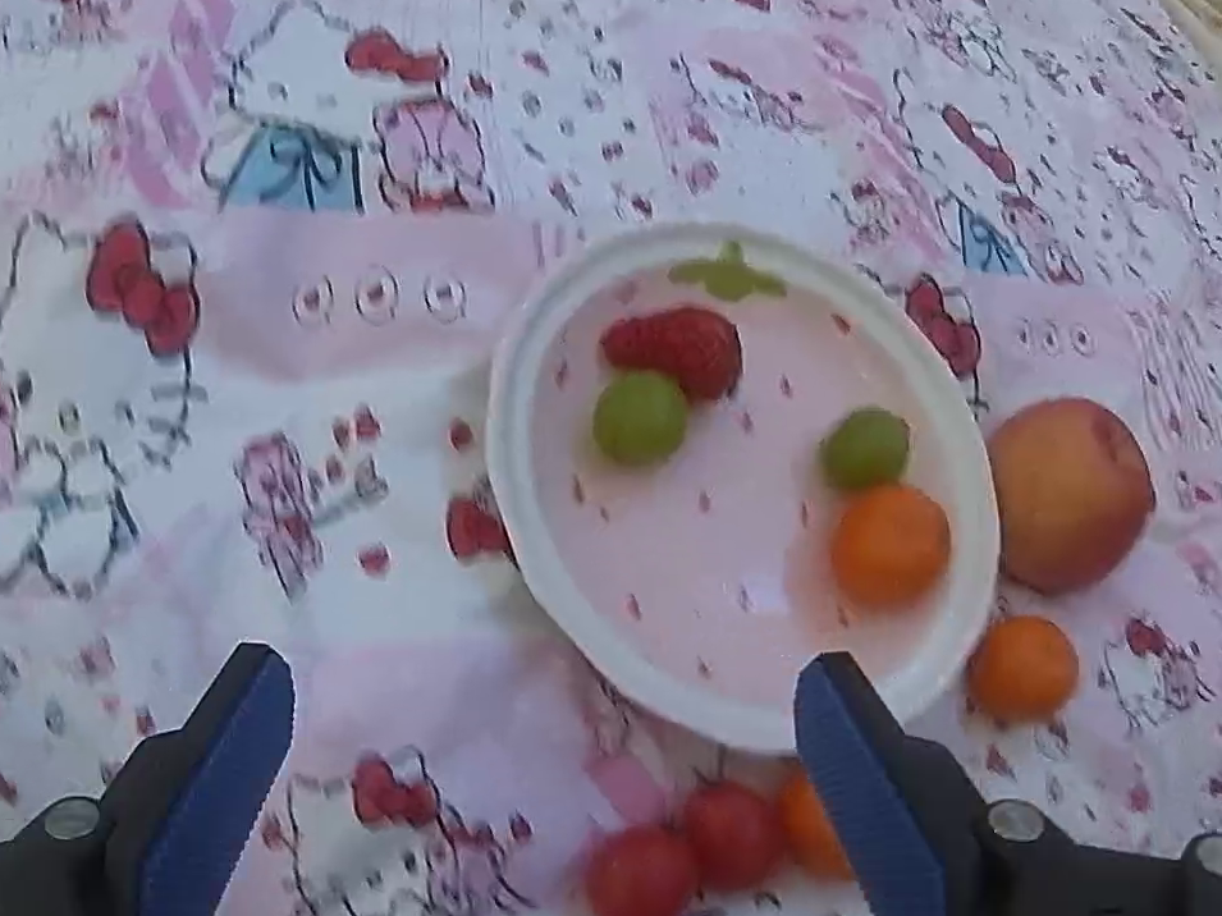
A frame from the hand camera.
The distance of the orange fruit located at x=888, y=552 from the strawberry located at x=689, y=344 is about 9.9 centimeters.
The physical width of the green fruit located at x=639, y=413 comes out to 3.1 centimeters.
